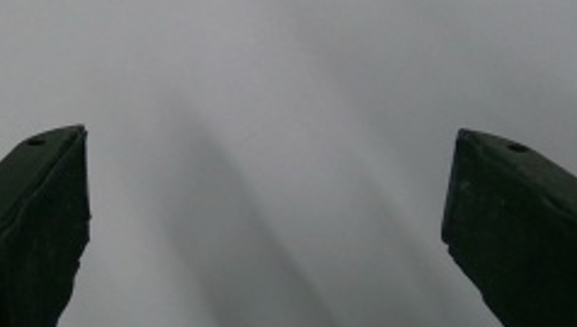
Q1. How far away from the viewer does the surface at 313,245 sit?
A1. Estimated at 5.2 inches.

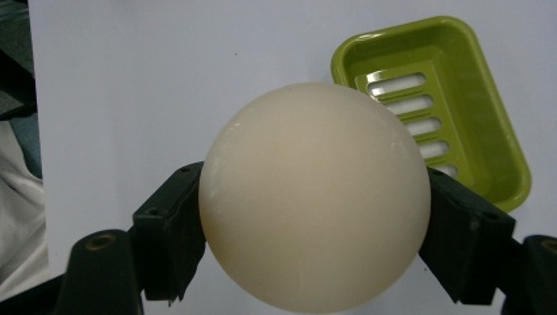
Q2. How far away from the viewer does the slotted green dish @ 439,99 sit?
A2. Estimated at 7.8 inches.

